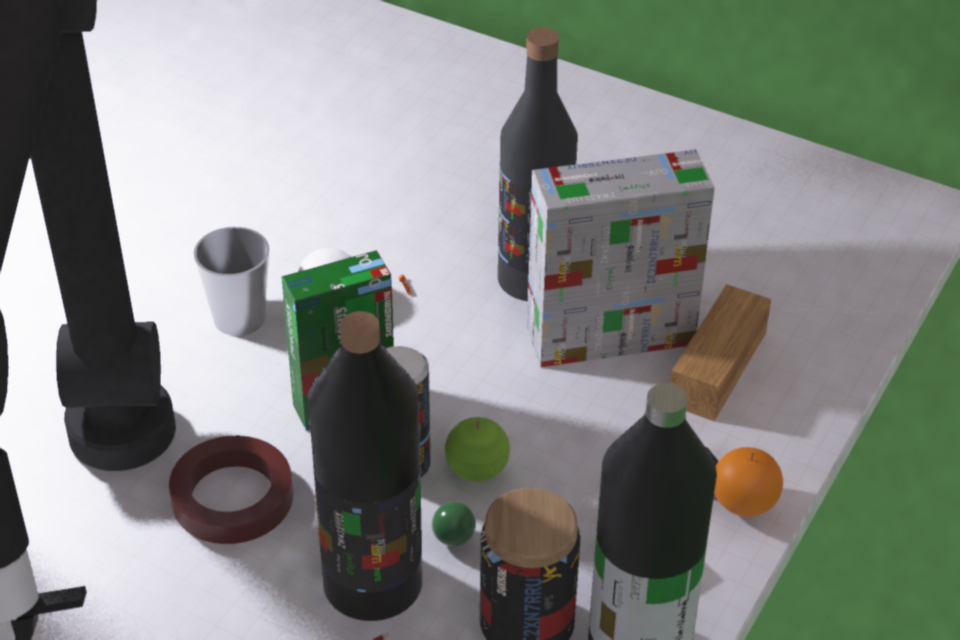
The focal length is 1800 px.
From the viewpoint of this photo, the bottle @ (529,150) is 1.73 metres away.
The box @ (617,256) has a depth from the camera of 1.71 metres.
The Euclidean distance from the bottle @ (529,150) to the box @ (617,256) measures 0.13 metres.
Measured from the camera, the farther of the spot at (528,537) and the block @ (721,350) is the block @ (721,350).
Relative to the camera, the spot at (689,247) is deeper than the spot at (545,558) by 0.28 metres.
